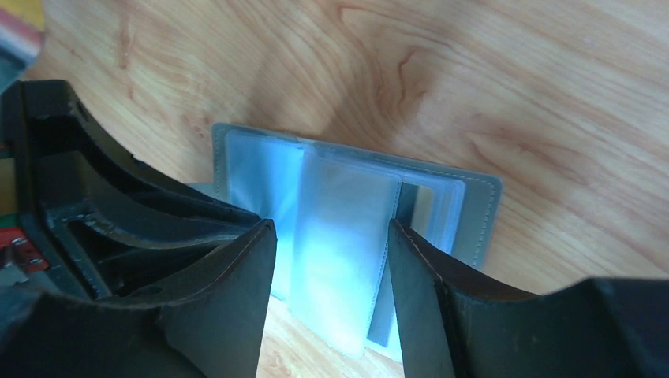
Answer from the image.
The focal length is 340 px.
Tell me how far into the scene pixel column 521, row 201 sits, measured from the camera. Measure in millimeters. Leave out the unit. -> 140
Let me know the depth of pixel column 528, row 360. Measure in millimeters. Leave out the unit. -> 46
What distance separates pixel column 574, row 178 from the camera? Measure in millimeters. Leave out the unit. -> 130
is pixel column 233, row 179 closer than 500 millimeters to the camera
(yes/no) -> Yes.
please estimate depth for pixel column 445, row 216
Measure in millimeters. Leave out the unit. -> 152
